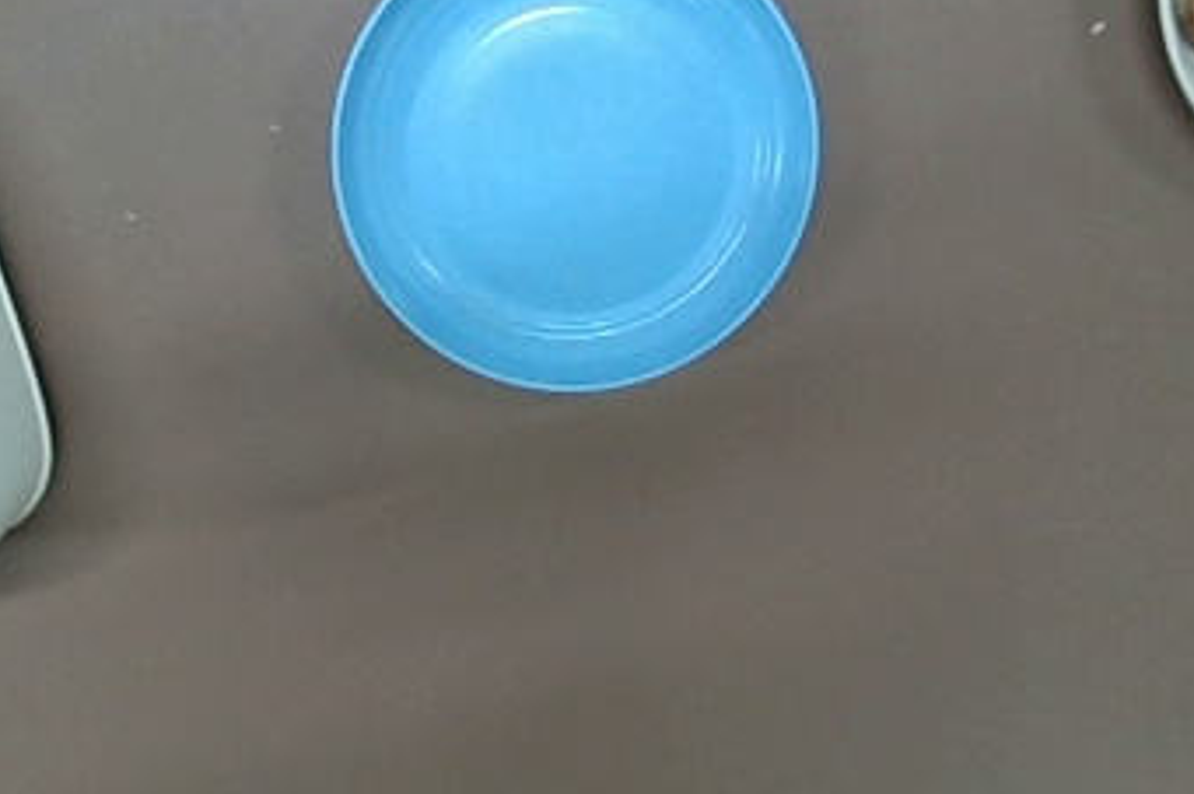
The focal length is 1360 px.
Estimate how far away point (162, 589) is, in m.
0.62
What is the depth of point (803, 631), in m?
0.64
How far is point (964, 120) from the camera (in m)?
0.58
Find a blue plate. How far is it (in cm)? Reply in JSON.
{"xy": [575, 131], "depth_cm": 56.9}
